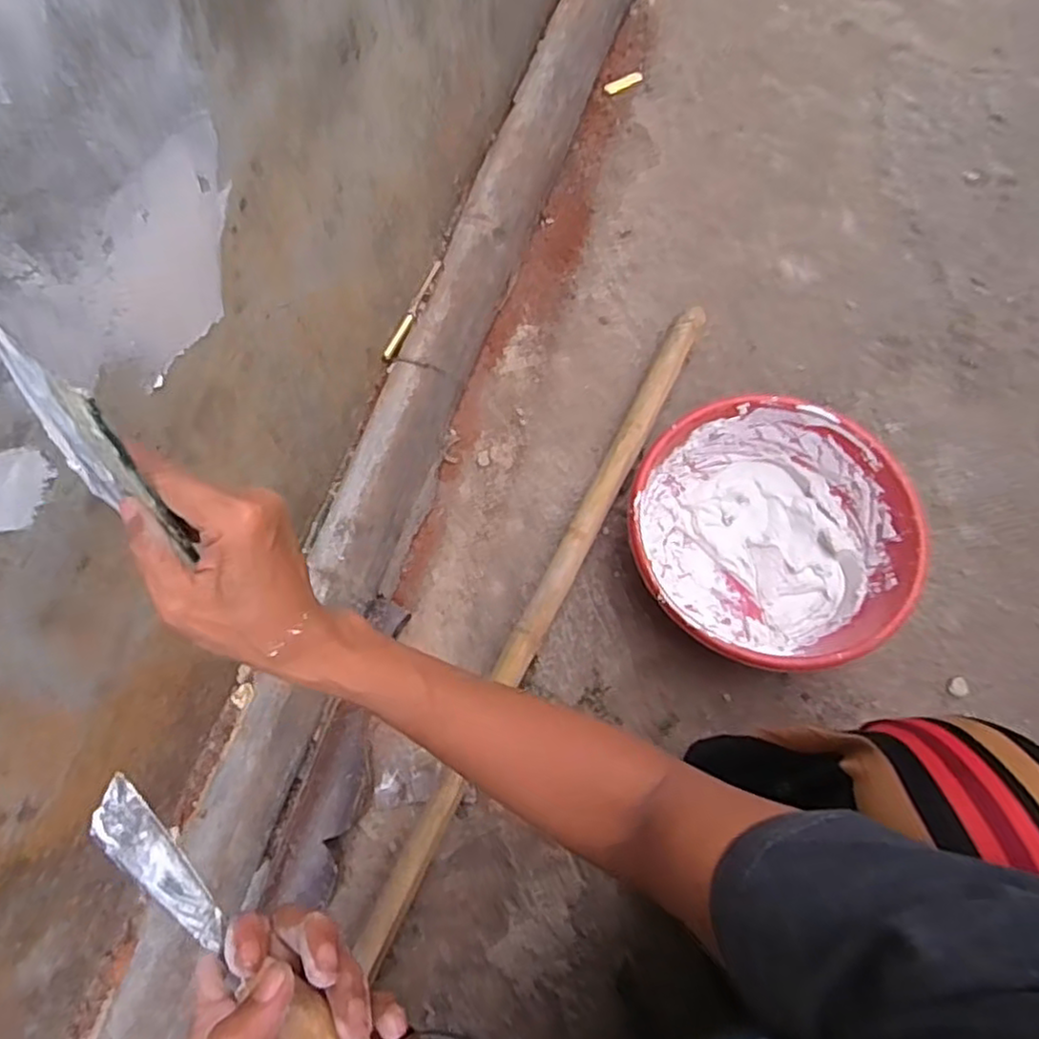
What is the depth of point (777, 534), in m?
0.62
